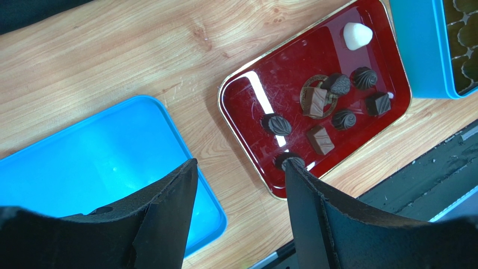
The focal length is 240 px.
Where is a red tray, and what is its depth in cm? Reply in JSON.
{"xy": [259, 90], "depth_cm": 28.1}
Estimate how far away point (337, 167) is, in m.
0.337
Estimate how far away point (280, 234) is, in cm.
32.8
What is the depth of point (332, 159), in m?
0.322
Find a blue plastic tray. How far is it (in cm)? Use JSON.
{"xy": [103, 158], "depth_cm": 24.4}
